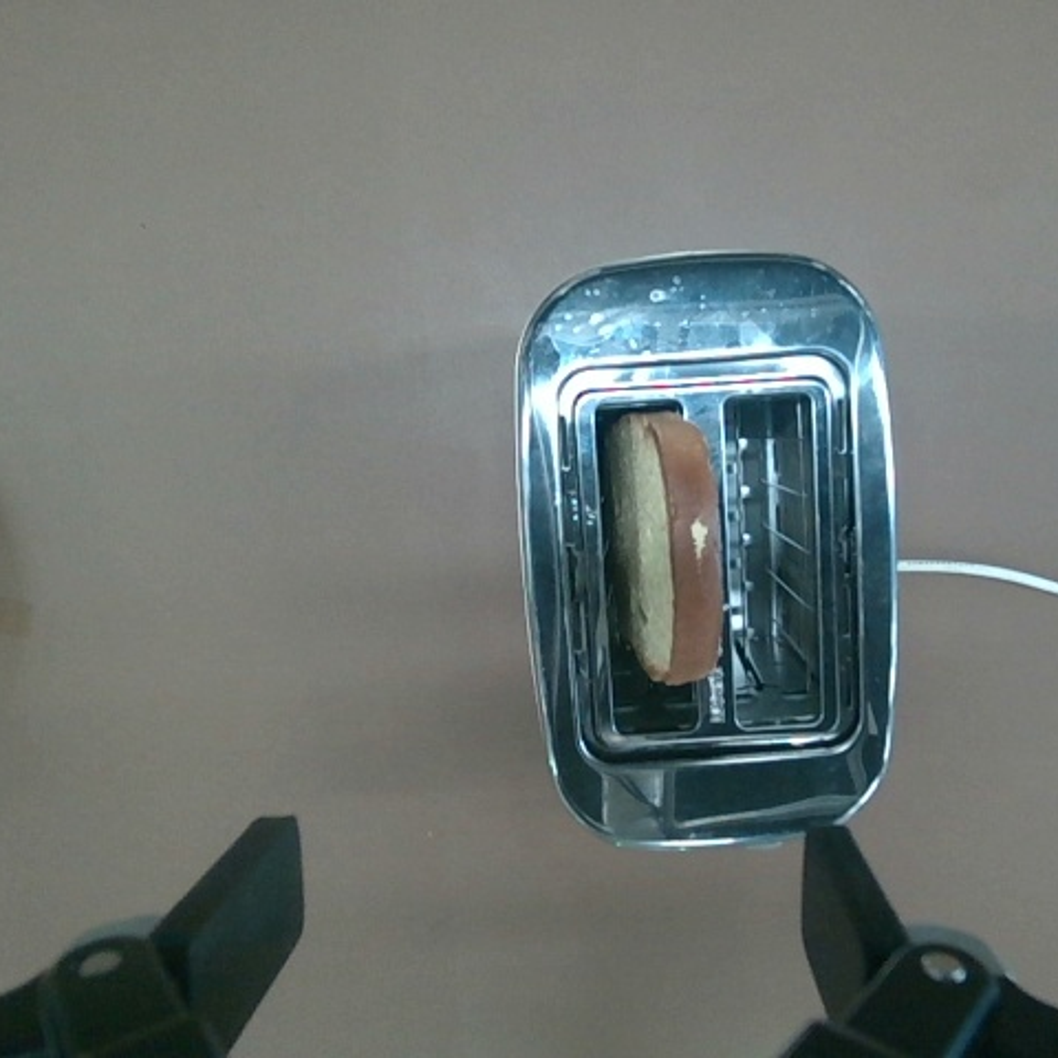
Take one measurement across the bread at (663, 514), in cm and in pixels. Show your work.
True span ≈ 10.2 cm
Edge pixels: (657, 413), (675, 684)
Span in the image = sqrt((675 - 657)^2 + (684 - 413)^2) = 272 px
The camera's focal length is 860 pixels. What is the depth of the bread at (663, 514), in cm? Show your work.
Depth = focal length * true span / span in the image = 860 * 10.2 / 272 = 32.2 cm
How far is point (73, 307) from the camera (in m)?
0.520
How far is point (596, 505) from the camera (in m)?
0.350
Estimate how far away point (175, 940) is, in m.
0.114
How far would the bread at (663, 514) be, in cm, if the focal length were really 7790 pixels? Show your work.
Depth = focal length * true span / span in the image = 7790 * 10.2 / 272 = 292.1 cm
